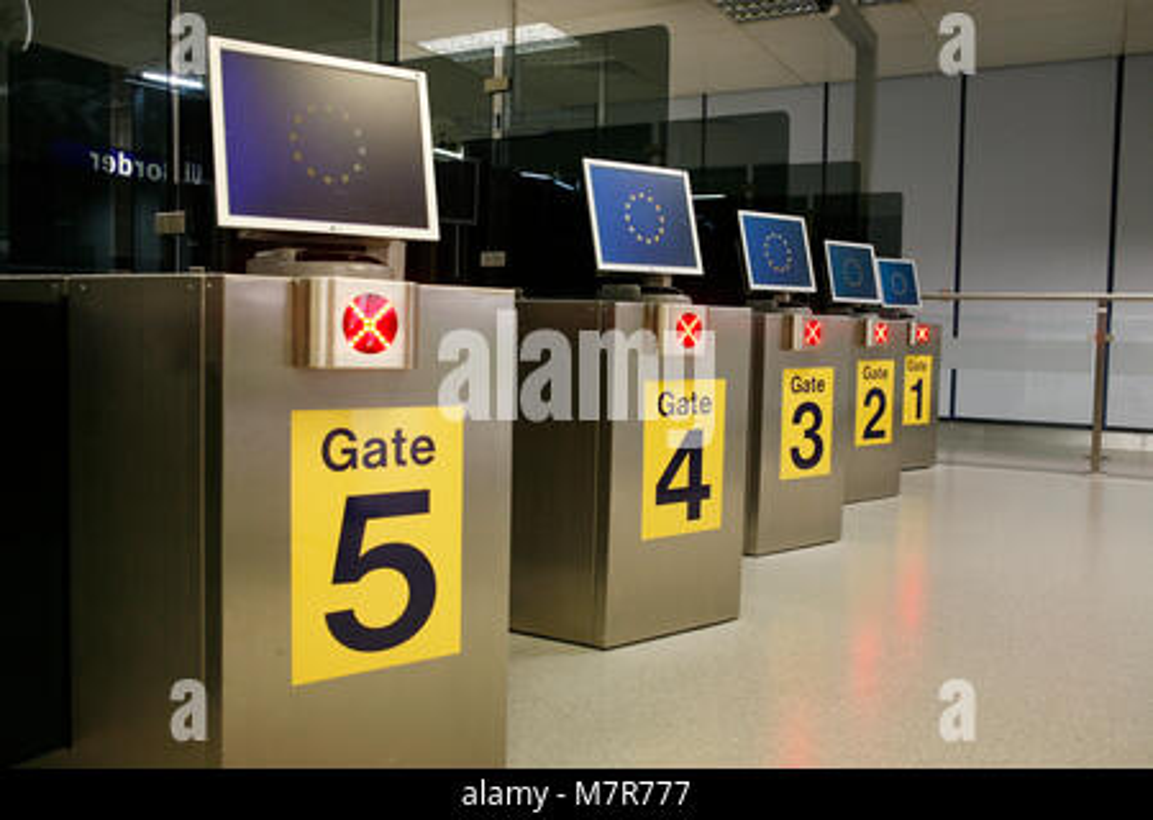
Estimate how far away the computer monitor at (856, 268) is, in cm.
487.1
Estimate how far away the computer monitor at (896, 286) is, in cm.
604.7
